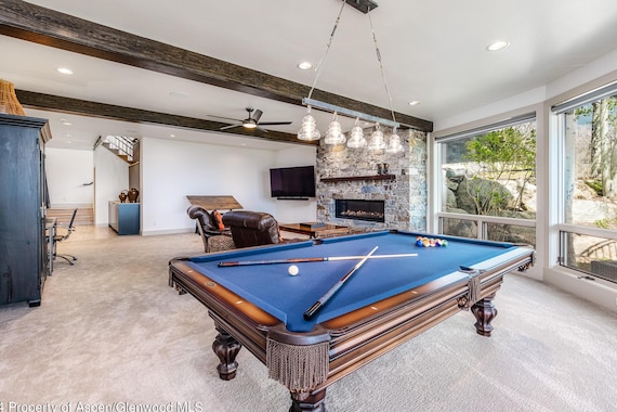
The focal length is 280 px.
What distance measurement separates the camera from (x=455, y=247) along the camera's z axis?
2449mm

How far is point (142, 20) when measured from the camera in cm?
230

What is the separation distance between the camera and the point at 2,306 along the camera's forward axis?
294 centimetres

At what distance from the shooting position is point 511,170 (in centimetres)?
437

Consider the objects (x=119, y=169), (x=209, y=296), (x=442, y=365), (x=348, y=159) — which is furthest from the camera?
(x=119, y=169)

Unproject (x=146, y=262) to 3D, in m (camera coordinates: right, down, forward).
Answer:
(-2.70, 0.94, 4.80)

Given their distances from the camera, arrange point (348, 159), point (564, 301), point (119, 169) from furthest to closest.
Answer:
1. point (119, 169)
2. point (348, 159)
3. point (564, 301)

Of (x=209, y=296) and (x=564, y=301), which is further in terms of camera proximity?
(x=564, y=301)

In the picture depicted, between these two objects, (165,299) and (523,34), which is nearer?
(523,34)

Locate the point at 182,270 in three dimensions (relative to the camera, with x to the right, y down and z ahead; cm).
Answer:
(-71, 36, 162)

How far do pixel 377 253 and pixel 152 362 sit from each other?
5.90ft

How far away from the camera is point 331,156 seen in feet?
23.0

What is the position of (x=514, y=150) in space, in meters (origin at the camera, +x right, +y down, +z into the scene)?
(3.18, -0.87, 4.32)

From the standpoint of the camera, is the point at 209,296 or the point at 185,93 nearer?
the point at 209,296

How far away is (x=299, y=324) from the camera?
98 centimetres

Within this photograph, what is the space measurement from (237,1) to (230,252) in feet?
6.07

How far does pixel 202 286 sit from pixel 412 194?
4.73m

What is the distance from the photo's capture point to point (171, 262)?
1835 millimetres

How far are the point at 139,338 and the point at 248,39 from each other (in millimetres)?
2742

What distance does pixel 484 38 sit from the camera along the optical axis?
251cm

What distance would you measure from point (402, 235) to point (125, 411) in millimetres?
2702

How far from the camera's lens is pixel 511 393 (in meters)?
1.69

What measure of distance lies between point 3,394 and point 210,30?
289cm
